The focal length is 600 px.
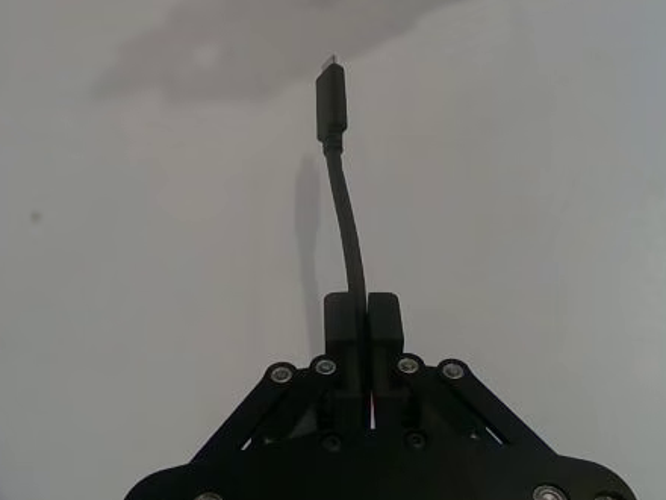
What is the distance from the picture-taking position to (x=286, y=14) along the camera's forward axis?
291 mm

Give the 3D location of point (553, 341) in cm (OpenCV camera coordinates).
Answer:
(7.1, 2.9, 19.0)

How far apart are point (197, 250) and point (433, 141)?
103mm

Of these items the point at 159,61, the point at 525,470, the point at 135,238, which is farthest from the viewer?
the point at 159,61

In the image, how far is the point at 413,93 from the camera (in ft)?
0.82

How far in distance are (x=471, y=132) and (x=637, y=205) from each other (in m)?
0.07

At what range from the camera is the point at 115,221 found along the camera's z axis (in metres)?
0.25

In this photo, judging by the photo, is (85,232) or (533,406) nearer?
(533,406)

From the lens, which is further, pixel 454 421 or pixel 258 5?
pixel 258 5

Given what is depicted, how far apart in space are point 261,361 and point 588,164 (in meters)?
0.14

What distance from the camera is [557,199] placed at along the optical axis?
21.5cm

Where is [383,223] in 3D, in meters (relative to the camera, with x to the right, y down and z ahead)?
(0.019, -0.010, 0.224)

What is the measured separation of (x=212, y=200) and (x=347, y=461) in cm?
15.7

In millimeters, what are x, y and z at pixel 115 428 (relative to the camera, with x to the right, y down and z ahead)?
(-75, 61, 208)

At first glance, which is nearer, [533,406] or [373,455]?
[373,455]

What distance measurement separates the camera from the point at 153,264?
23.7 centimetres

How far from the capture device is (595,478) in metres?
0.11

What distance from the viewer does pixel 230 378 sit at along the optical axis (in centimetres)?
20.7

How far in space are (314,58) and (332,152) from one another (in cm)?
10.1

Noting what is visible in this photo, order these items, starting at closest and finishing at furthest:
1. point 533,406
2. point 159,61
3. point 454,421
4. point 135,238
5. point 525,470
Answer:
1. point 525,470
2. point 454,421
3. point 533,406
4. point 135,238
5. point 159,61

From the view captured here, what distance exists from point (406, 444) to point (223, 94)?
0.666ft

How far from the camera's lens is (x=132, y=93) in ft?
0.94

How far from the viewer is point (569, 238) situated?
206 millimetres
